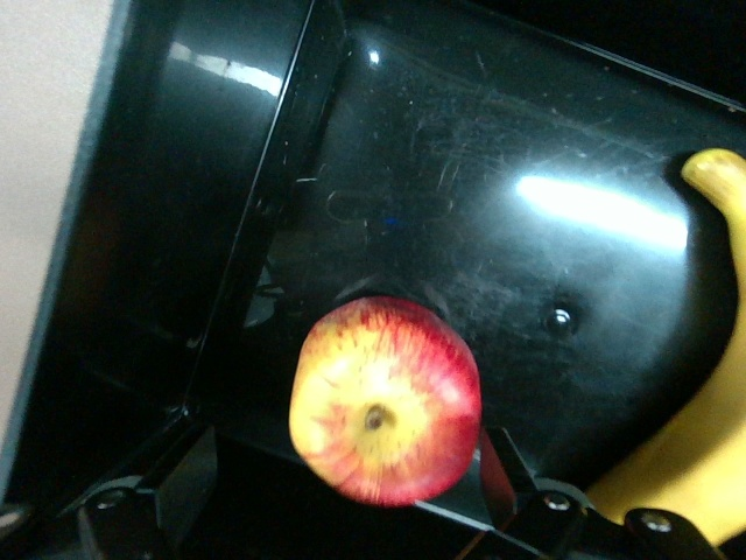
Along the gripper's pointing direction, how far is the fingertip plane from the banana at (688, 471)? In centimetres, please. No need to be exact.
Close to 1 centimetre.
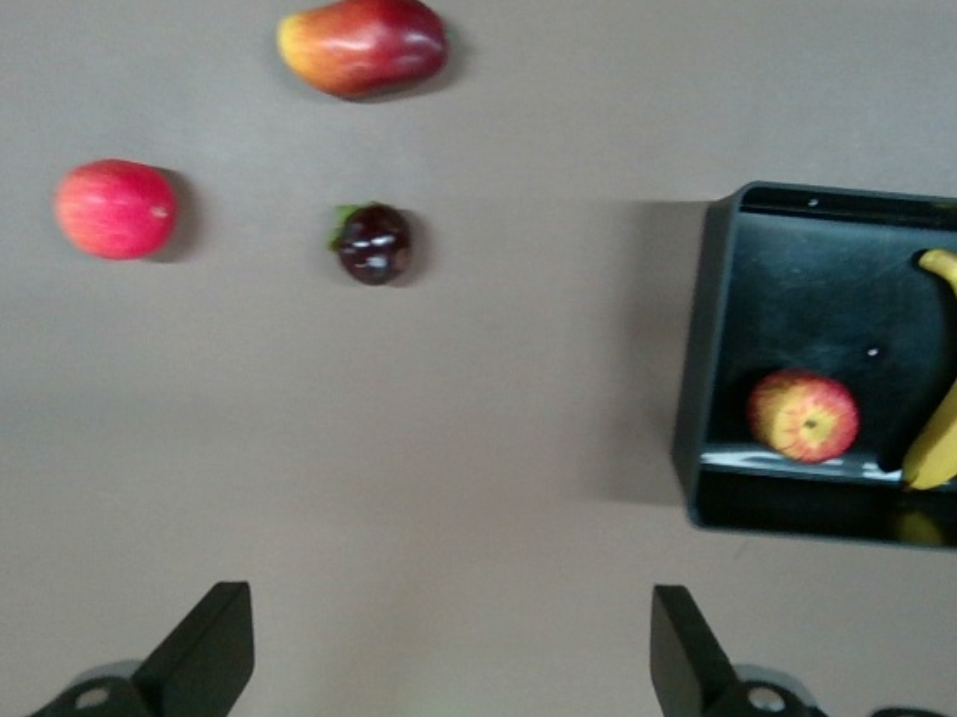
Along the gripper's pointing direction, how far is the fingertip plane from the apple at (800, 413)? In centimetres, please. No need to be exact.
Close to 33 centimetres.
